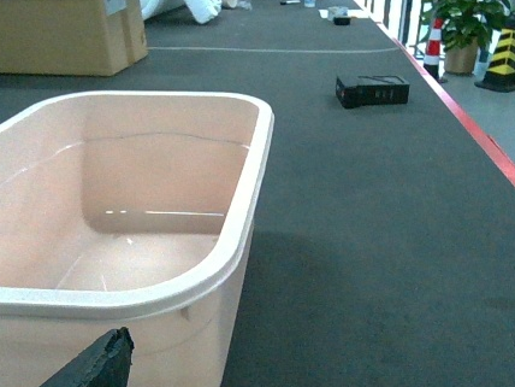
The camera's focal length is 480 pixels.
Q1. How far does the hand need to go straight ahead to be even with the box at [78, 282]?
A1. About 302 mm along the axis.

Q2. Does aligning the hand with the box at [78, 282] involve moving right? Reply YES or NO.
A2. NO

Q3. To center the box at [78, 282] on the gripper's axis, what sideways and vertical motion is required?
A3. Shift 208 mm to the left and 207 mm down.

